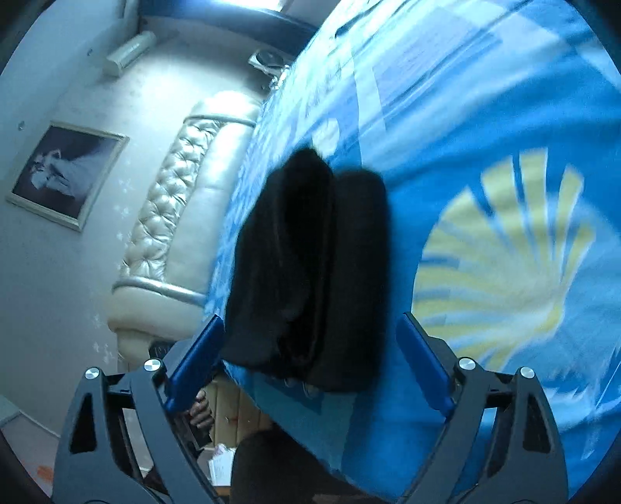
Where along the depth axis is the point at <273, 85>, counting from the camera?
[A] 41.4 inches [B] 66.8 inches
[B]
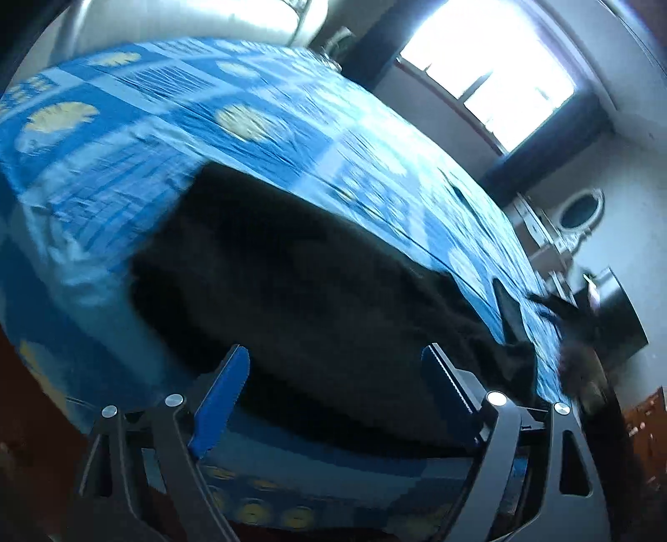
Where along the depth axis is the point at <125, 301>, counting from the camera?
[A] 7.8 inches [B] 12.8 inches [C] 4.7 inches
[C]
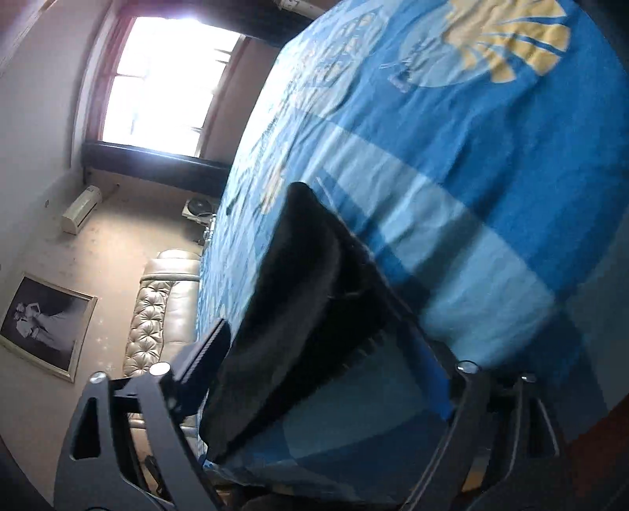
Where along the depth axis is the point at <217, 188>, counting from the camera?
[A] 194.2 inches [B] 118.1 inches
[B]
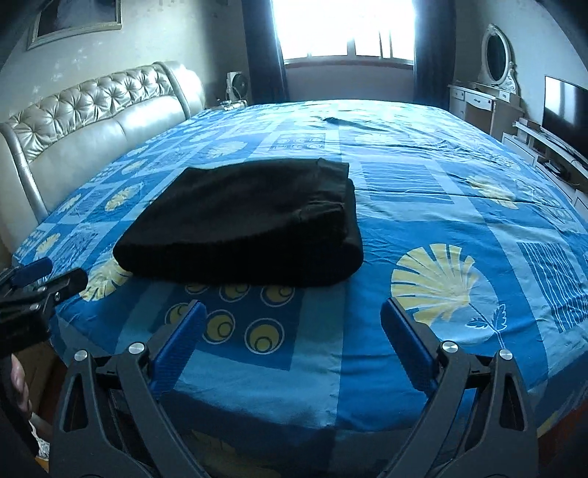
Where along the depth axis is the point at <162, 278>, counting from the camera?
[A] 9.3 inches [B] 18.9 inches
[A]
